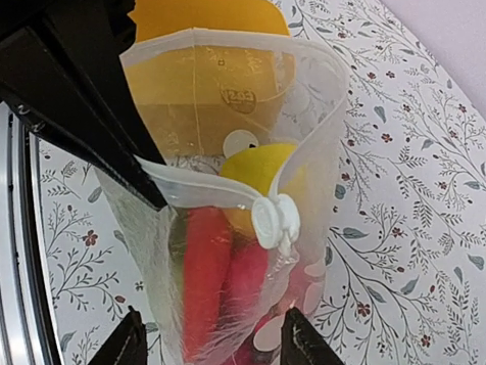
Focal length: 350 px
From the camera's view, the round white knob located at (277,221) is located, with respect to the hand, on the right.
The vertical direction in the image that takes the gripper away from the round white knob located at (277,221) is down.
